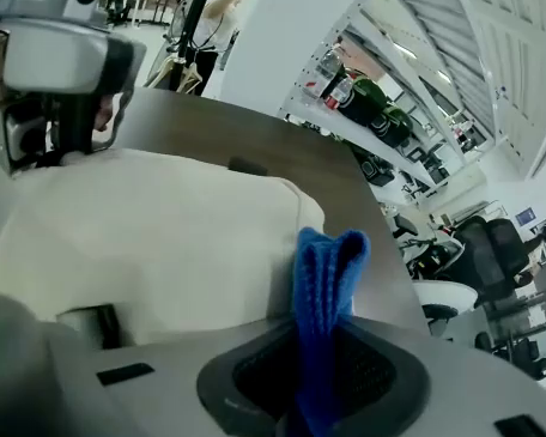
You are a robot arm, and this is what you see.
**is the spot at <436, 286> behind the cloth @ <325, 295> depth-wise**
yes

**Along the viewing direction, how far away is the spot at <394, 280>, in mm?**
360 mm

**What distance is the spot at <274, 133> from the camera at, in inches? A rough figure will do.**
18 in

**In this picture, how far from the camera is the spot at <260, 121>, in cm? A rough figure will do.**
46 cm

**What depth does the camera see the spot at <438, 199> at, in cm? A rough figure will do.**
348 cm

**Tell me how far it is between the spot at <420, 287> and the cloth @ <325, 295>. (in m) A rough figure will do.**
0.77 m

